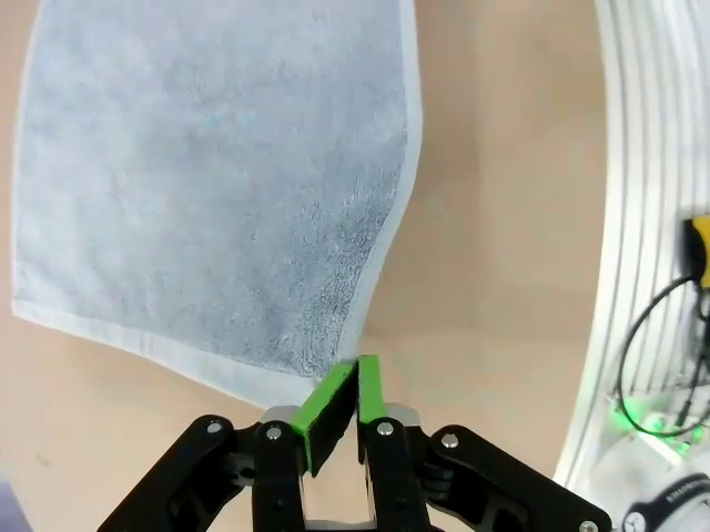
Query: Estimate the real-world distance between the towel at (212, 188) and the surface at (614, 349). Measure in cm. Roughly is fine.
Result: Estimated: 44 cm.
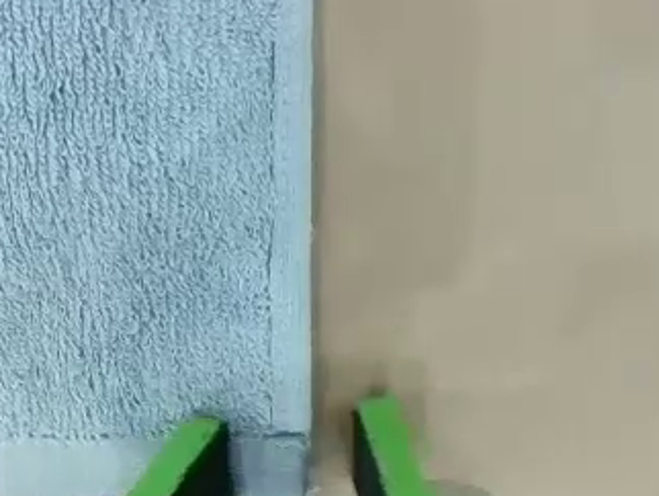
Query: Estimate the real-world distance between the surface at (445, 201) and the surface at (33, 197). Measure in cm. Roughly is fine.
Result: Estimated: 8 cm.
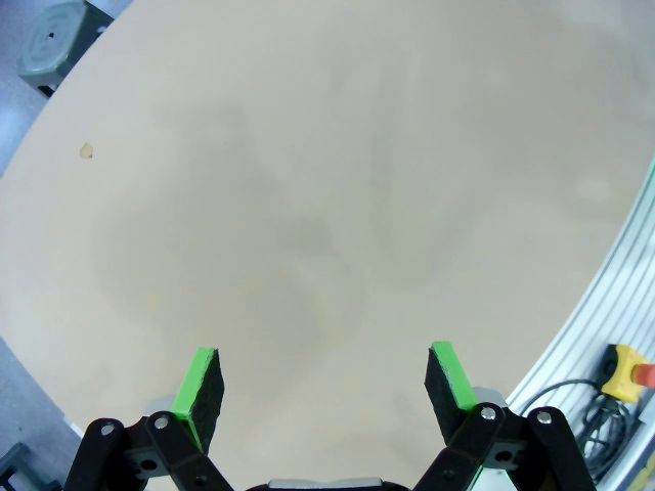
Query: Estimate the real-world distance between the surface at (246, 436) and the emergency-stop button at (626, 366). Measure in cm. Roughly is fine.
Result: Estimated: 54 cm.
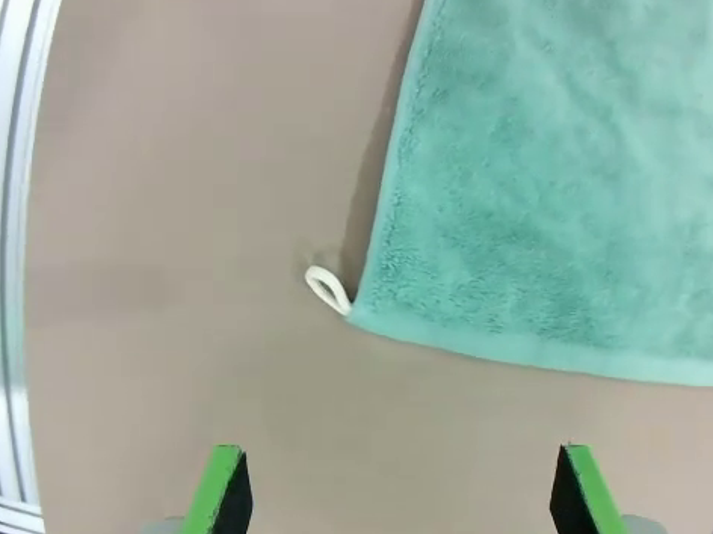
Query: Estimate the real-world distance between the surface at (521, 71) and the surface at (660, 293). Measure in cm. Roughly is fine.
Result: Estimated: 17 cm.
